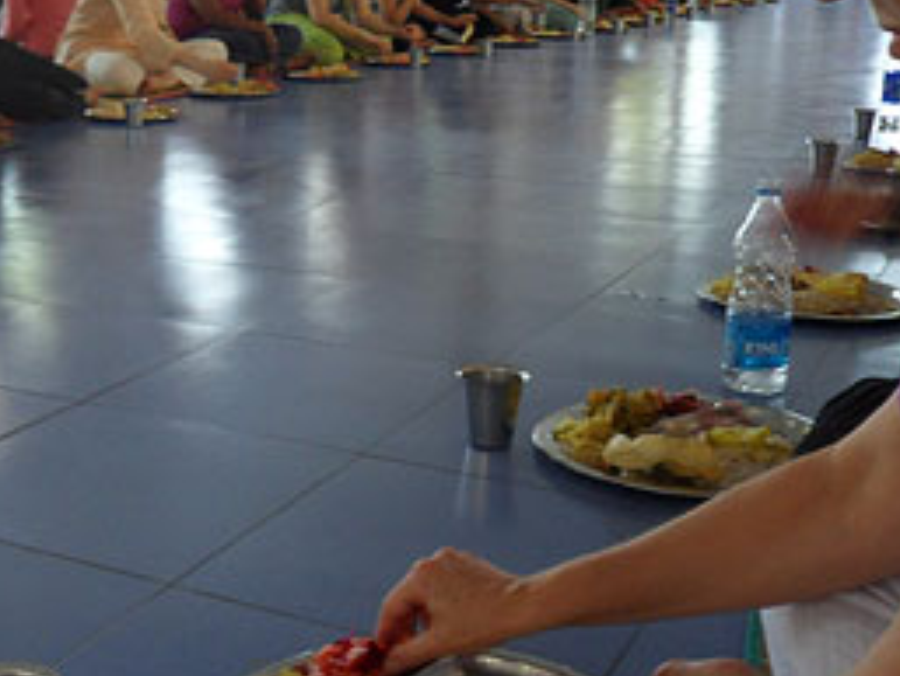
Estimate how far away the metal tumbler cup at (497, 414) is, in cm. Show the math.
Endpoints: (493, 365), (493, 452)
Physical size ≈ 15.0 cm
Size in pixels = 452 - 365 = 87 px
Focal length ≈ 1390 px
Depth = focal length × physical size / size in pixels = 1390 × 15.0 / 87 = 239.7 cm
